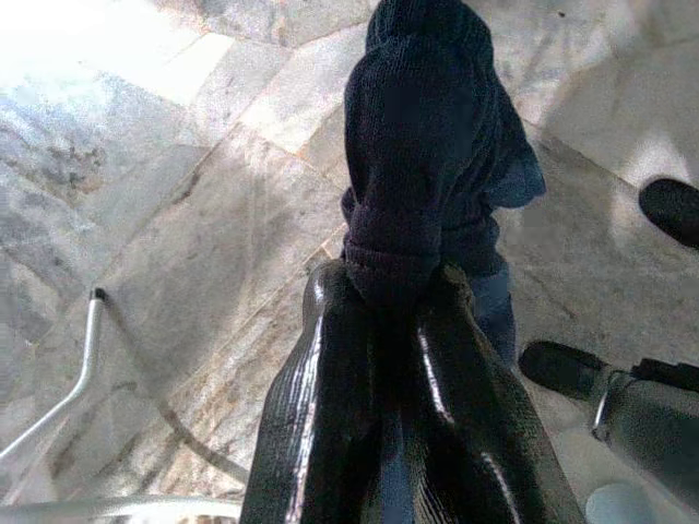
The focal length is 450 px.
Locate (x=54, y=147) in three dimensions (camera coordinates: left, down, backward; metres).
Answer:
(0.694, -0.265, -1.014)

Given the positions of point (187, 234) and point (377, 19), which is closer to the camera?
point (377, 19)

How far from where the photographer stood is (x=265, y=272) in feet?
2.710

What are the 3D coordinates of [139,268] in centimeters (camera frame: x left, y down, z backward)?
(44.4, 1.2, -91.0)

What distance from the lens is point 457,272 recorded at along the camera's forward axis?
80 mm

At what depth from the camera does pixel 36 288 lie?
98.3 cm

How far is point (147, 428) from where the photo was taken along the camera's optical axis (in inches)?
33.87

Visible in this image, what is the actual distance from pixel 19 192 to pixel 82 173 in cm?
18.9

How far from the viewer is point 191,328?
858mm

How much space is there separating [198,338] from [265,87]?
1.675 feet

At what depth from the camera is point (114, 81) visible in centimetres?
98.4

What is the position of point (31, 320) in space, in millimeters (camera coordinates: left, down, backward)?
(719, 130, -977)

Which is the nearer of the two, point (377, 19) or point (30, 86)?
point (377, 19)

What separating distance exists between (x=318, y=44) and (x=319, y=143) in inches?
7.95

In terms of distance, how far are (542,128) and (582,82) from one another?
0.097 metres

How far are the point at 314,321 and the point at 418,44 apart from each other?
0.163 ft

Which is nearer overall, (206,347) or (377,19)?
(377,19)

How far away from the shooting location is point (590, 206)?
2.241 feet

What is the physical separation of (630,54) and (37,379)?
1.297m

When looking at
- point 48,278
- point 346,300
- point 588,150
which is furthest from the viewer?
point 48,278

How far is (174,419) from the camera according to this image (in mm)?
845

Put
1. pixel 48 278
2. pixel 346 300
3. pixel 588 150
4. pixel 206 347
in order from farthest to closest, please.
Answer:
pixel 48 278, pixel 206 347, pixel 588 150, pixel 346 300

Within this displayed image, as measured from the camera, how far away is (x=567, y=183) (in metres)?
0.697
